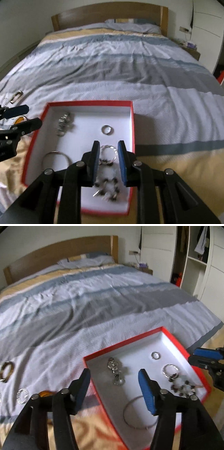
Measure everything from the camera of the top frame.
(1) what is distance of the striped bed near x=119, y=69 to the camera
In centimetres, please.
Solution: 35.8 centimetres
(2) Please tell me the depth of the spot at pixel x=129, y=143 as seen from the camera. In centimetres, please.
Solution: 19.2 centimetres
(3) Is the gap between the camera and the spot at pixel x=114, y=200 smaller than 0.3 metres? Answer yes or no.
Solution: yes
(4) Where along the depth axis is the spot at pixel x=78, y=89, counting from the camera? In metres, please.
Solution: 0.302 metres
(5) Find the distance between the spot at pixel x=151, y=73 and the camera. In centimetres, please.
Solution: 33.3 centimetres
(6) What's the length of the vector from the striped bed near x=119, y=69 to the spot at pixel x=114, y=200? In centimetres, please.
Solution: 37.6 centimetres
